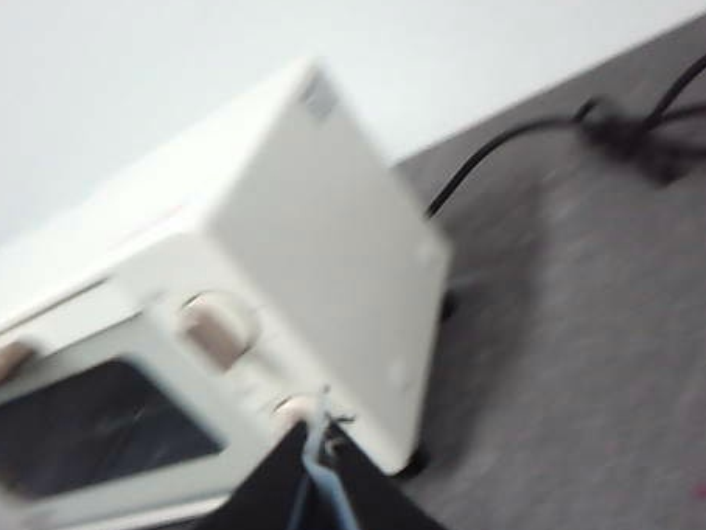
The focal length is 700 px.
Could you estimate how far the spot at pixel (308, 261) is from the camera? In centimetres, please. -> 35.8
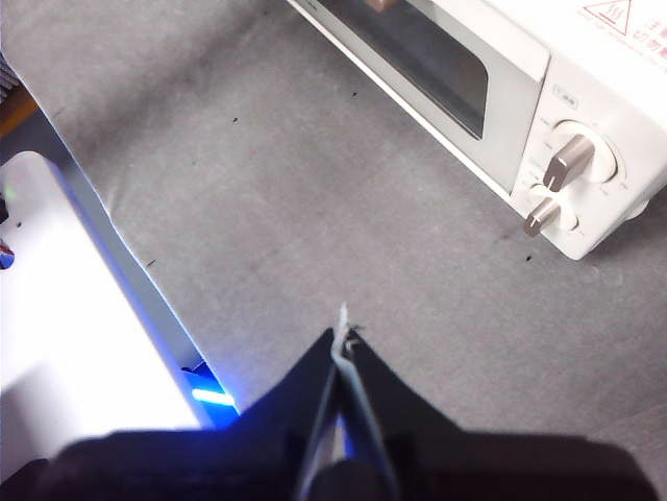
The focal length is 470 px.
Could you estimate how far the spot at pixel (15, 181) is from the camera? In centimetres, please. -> 50.1
